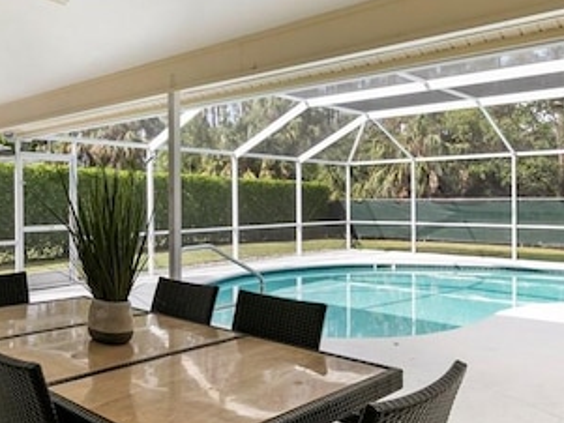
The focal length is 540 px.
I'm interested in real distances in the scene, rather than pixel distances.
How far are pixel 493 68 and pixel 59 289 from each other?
6.61m

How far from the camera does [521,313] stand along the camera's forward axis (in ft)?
21.3

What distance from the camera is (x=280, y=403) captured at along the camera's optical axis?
1622mm

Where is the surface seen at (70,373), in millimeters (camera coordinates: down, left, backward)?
(567, 746, -1808)

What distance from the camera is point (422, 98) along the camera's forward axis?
26.9 ft

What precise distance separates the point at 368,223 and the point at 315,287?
3.64 m

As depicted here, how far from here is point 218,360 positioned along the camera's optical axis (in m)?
2.03

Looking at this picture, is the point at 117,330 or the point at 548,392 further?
the point at 548,392

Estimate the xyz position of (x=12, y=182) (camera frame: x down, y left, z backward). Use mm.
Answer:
(-453, 4221, -7873)

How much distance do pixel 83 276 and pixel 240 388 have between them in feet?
3.11

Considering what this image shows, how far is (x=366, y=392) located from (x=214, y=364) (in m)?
0.54

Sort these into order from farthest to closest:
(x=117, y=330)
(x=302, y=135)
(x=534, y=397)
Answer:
(x=302, y=135), (x=534, y=397), (x=117, y=330)

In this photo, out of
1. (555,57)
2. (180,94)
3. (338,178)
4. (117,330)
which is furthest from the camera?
(338,178)

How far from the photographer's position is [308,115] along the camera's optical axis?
9471 mm

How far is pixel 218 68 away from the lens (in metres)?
4.38

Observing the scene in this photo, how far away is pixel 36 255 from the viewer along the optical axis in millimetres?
8157

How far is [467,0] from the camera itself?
321cm

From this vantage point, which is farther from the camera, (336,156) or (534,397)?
(336,156)

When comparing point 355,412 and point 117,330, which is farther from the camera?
point 117,330

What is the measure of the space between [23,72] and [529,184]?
35.3 ft

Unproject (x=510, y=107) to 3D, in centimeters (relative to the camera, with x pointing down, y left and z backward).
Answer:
(-204, -434, -1127)

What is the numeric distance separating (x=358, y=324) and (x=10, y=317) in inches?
188

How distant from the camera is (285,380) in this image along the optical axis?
5.99 ft
